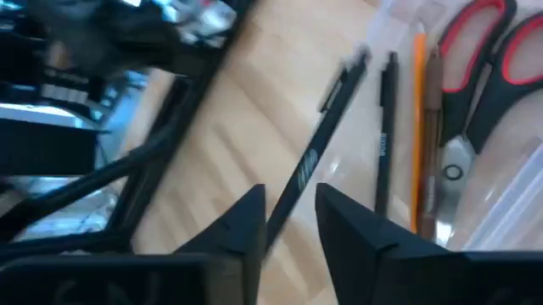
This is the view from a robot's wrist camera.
Q1. Which piece, right or left, would the black pen located at [383, 127] land in if the picture were sliced top to bottom at a point between the red-handled scissors located at [475, 51] and the black pen located at [383, 127]?
A1. left

Q2. If a scanner read this picture from top to bottom, which of the red-handled scissors located at [475, 51] or the orange pencil located at [417, 127] would get scanned first?
A2. the red-handled scissors

Q3. Turn this photo 90° to the right: does the red-handled scissors located at [475, 51] end up below or above the black pen located at [383, 127]?
A3. below

Q4. If you convert top-origin pixel y to y-up coordinates using y' = height - y, which has the smaller y', the red-handled scissors located at [475, 51] or the black pen located at [383, 127]?
A4. the black pen

